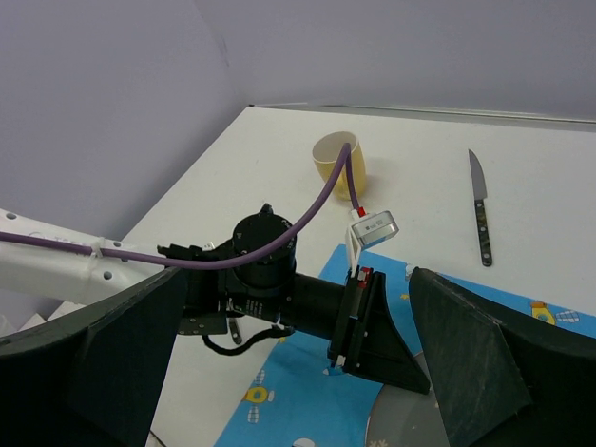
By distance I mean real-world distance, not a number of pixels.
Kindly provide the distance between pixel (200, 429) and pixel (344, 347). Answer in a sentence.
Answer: The direct distance between pixel (200, 429) and pixel (344, 347) works out to 269 millimetres.
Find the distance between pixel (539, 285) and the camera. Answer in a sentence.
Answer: From where the picture was taken, pixel (539, 285) is about 455 millimetres away.
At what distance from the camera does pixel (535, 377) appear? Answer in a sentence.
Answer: Looking through the camera, pixel (535, 377) is about 69 millimetres away.
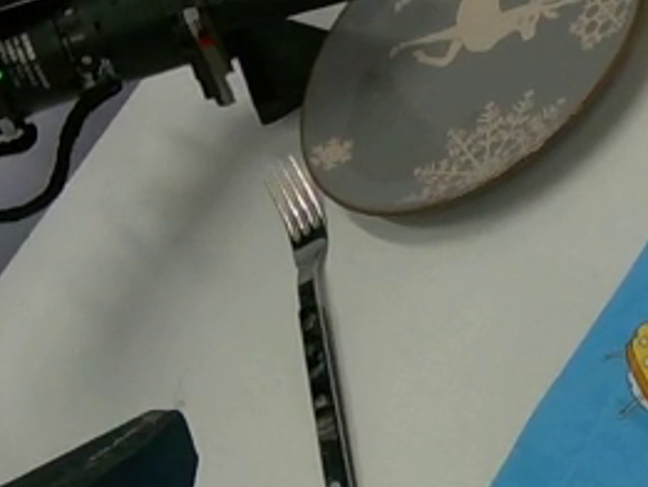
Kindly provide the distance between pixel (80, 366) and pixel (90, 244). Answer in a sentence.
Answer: The direct distance between pixel (80, 366) and pixel (90, 244) works out to 105 millimetres.
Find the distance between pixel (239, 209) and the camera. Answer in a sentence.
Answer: From where the picture was taken, pixel (239, 209) is about 601 millimetres away.
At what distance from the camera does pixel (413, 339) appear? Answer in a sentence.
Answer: Looking through the camera, pixel (413, 339) is about 449 millimetres away.
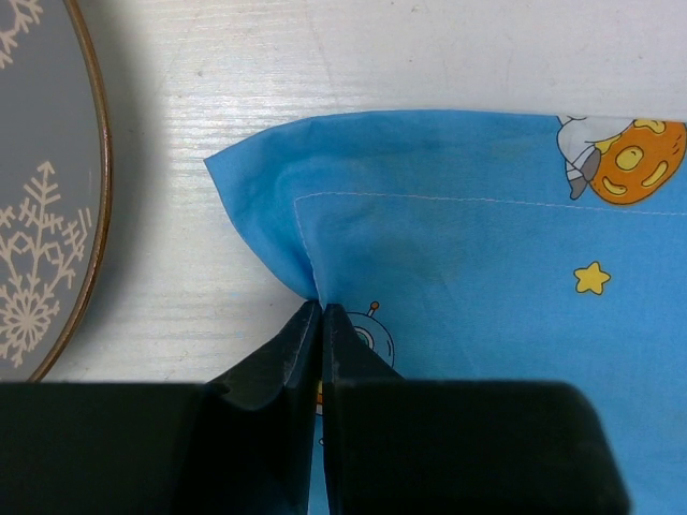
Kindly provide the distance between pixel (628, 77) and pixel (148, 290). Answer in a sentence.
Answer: The direct distance between pixel (628, 77) and pixel (148, 290) works out to 175 millimetres.
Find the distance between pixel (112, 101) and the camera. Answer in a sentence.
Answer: From where the picture was taken, pixel (112, 101) is about 131 millimetres away.
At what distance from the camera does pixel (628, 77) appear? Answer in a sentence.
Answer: Looking through the camera, pixel (628, 77) is about 136 millimetres away.
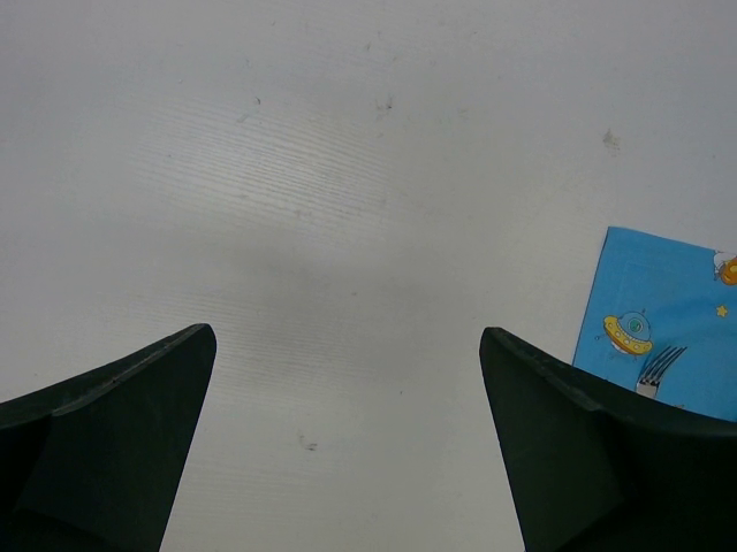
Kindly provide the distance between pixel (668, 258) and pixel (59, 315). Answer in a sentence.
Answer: The direct distance between pixel (668, 258) and pixel (59, 315) works out to 499 millimetres.
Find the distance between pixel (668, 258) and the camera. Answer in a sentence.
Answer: From where the picture was taken, pixel (668, 258) is about 401 millimetres away.
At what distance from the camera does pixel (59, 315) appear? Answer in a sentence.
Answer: Looking through the camera, pixel (59, 315) is about 314 millimetres away.
